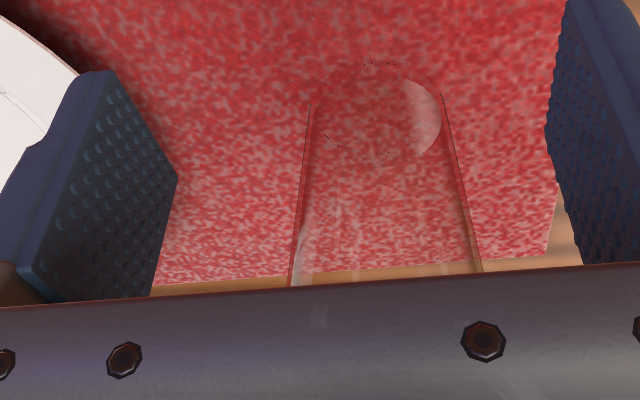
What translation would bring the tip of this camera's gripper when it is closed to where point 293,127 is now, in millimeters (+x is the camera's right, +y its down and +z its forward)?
(-17, -12, 138)

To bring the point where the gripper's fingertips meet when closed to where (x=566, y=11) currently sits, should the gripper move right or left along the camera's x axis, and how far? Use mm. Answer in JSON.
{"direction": "right", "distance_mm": 43}

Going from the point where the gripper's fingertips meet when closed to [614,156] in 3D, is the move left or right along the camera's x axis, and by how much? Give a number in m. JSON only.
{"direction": "right", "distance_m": 0.042}

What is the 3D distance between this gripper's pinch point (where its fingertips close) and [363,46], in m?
0.109

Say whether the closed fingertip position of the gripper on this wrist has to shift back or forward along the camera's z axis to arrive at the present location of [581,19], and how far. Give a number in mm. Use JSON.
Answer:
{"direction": "back", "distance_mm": 28}

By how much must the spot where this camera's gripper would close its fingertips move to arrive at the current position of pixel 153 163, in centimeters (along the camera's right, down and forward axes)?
(-4.5, 1.4, 0.7)

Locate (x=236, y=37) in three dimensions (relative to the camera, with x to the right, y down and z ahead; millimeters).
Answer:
(-34, -67, 228)

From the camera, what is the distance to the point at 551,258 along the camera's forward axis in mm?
365

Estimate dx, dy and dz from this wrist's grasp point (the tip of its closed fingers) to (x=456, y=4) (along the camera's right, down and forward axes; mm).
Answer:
(48, -52, 84)

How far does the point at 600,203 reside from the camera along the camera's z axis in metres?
0.096

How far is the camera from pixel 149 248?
0.432 ft

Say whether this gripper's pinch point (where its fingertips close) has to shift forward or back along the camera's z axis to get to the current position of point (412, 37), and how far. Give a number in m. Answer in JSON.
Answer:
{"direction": "forward", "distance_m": 0.096}

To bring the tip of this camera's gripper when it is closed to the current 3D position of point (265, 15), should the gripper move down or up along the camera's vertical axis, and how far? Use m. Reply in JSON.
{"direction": "up", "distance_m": 0.050}

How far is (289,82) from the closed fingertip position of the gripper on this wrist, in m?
0.121

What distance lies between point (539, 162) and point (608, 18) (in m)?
0.192

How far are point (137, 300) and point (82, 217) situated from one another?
0.131ft

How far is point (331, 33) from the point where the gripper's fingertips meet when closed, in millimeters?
106

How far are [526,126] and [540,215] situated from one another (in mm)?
74

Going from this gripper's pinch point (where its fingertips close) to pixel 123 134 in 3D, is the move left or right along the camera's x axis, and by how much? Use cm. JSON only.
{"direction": "left", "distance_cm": 4.8}

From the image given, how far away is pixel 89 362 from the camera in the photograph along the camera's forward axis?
0.070 m
